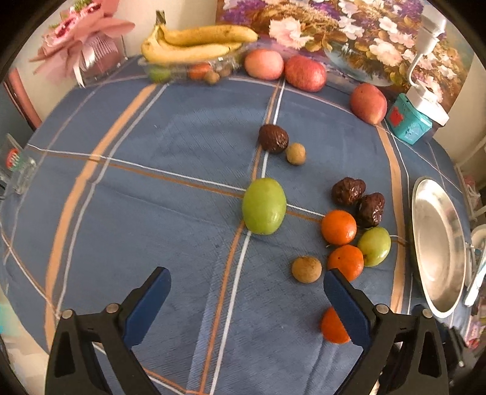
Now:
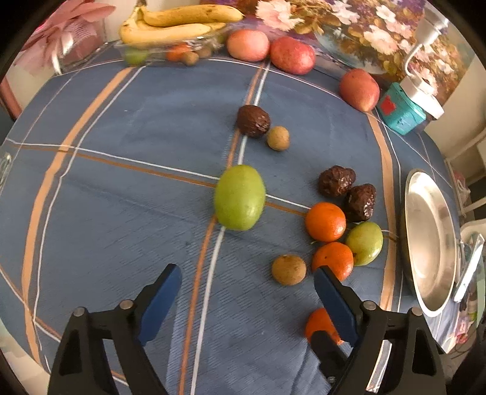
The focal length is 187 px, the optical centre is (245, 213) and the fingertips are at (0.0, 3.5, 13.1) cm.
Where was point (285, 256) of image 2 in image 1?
[303, 257]
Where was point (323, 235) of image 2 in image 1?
[336, 239]
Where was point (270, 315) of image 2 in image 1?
[290, 310]
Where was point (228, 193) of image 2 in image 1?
[254, 202]
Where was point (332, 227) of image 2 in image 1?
[344, 231]
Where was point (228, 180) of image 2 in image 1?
[254, 192]
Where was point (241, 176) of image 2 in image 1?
[266, 188]
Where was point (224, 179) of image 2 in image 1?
[250, 190]
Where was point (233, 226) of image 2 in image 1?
[259, 231]
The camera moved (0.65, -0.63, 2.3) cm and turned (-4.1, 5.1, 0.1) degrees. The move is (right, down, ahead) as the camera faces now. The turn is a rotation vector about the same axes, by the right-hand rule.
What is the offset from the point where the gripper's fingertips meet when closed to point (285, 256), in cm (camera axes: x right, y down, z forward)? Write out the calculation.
Same point in image 1: (303, 257)
Lens distortion: small
Corrected for the turn = (303, 257) rotated by (4.1, -5.1, -0.1) degrees = (285, 242)
Shift in y = 242 - 256 = -14 px
Pixels from centre = 242 - 213 = 29 px
Depth = (focal length * move down - pixels from centre * move ahead) / shift = (187 * (-0.63) - 29 * 2.3) / (-14) = (-117.81 - 66.7) / (-14) = -184.51 / (-14) = 13.2 cm
Right of the camera ≈ 2.9 cm
Down from the camera ≈ 3.2 cm
From the fingertips = (right, down, depth) - fingertips = (2.9, 3.2, 13.2) - (0.0, 3.5, 13.1) = (2.9, -0.3, 0.1) cm
If I closed now, would that point be between the fingertips? maybe
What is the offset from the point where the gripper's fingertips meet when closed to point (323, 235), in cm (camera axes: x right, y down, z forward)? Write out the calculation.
Same point in image 1: (336, 239)
Lens distortion: small
Corrected for the turn = (336, 239) rotated by (4.1, -5.1, -0.1) degrees = (316, 225)
Shift in y = 225 - 235 = -10 px
Pixels from centre = 225 - 213 = 12 px
Depth = (focal length * move down - pixels from centre * move ahead) / shift = (187 * (-0.63) - 12 * 2.3) / (-10) = (-117.81 - 27.6) / (-10) = -145.41 / (-10) = 14.5 cm
Right of the camera ≈ 6.5 cm
Down from the camera ≈ 1.9 cm
From the fingertips = (right, down, depth) - fingertips = (6.5, 1.9, 14.5) - (0.0, 3.5, 13.1) = (6.5, -1.6, 1.4) cm
If I closed now, would that point be between the fingertips? no
